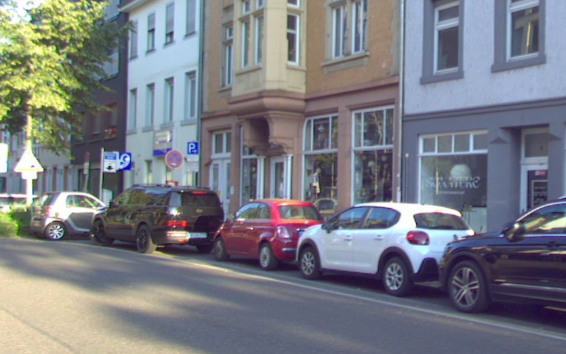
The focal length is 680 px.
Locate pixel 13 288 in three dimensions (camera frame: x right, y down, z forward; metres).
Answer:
(-4.21, 1.73, 11.66)

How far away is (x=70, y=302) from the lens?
10.1 m

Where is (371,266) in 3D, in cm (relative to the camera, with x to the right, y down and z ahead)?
(147, 145, 1106)

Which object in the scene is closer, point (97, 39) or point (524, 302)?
point (524, 302)

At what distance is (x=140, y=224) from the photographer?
18.3 m

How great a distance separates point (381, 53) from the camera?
705 inches

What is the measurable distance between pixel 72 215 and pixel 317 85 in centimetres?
912

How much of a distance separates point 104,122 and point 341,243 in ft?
89.0

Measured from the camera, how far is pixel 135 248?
705 inches

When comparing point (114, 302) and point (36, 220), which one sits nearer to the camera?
point (114, 302)

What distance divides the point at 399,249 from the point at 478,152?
538 cm

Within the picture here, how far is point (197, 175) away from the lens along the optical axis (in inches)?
1065

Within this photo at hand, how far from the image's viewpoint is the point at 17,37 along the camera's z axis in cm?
2577

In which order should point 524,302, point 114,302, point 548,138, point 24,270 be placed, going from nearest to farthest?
point 524,302 → point 114,302 → point 548,138 → point 24,270

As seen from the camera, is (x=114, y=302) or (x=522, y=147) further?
(x=522, y=147)

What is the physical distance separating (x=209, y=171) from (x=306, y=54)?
7.88 metres

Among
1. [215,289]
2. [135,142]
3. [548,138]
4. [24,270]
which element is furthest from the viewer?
[135,142]

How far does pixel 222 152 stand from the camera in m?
26.1

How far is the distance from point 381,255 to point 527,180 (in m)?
5.19

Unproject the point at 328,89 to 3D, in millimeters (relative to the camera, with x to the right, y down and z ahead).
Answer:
(1368, -2486, 19928)

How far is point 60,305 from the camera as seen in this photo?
10.0m

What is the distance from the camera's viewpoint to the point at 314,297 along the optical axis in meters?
10.8

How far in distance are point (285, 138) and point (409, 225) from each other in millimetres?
10745
